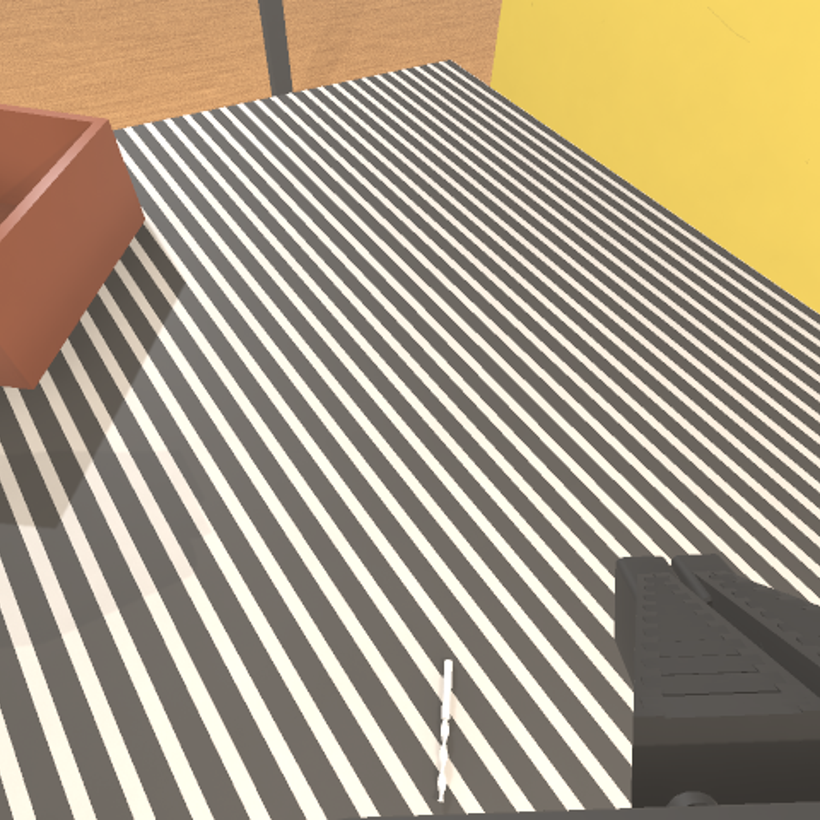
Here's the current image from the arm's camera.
sideways and vertical correction to aim the gripper at the drill bit at (445, 726)? Answer in a sentence. Correction is 48 millimetres left and 138 millimetres down.
Robot, how far are your fingertips from pixel (415, 737)? Tell me briefly. 197 millimetres.
Is pixel (549, 740) less than 300 millimetres away from the gripper tips or not? Answer yes or no. Yes
What is the depth gap between the gripper fingertips and the drill bit at (445, 726), along the approach direction only? Tell me briefly. Roughly 124 millimetres.
